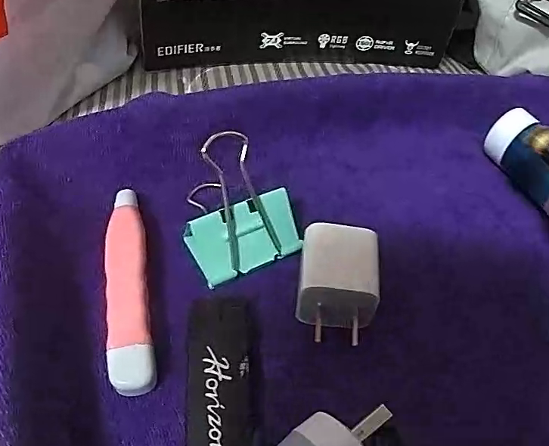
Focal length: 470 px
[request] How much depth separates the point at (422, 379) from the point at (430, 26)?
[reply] 13.6 cm
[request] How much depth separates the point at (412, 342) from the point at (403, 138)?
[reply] 7.6 cm
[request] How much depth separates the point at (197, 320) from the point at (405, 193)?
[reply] 6.3 cm
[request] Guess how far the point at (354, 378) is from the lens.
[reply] 15.3 cm
